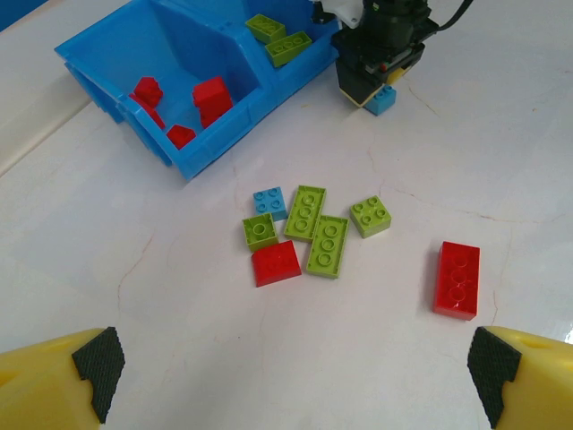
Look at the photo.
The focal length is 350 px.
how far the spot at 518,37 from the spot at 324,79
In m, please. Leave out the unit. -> 0.273
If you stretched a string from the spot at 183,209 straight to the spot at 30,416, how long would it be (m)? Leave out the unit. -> 0.366
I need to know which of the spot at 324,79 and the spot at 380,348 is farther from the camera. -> spot at 324,79
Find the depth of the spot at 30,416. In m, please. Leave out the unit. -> 0.064
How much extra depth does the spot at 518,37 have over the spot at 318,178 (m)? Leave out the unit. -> 0.070
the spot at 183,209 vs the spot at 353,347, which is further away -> spot at 183,209
